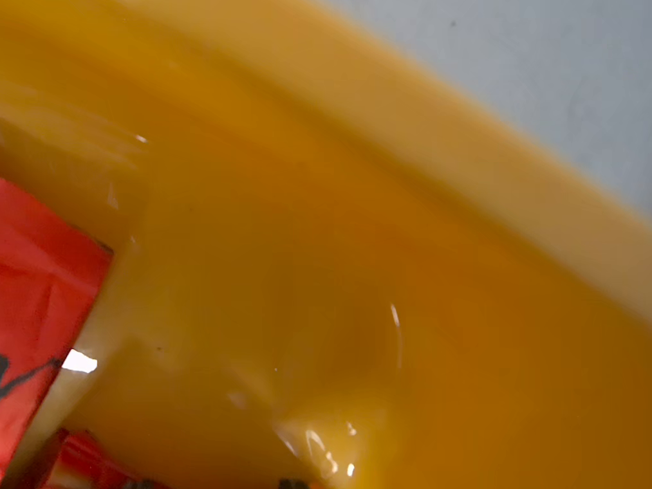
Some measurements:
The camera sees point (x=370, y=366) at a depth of 0.102 meters.
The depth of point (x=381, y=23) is 0.092 meters.
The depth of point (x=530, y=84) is 0.104 meters.
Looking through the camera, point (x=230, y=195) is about 0.084 meters away.
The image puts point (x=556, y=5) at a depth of 0.100 meters.
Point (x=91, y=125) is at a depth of 0.073 meters.
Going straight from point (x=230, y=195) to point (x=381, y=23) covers 0.043 meters.
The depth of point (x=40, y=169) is 0.071 meters.
